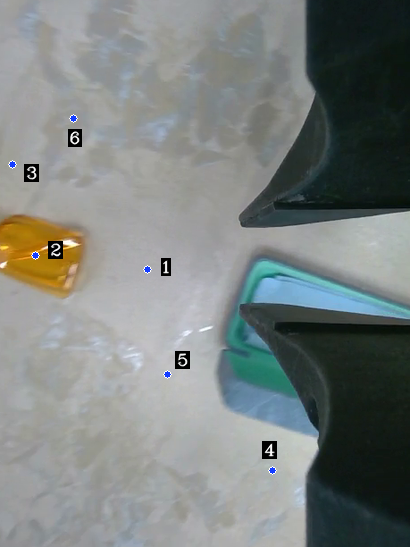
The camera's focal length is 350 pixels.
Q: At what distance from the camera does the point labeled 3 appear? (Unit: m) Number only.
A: 0.231
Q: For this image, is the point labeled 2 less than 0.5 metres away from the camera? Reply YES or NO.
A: YES.
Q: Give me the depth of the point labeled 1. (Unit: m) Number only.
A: 0.245
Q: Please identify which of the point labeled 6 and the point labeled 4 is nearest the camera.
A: point labeled 6
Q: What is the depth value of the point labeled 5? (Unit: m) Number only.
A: 0.262
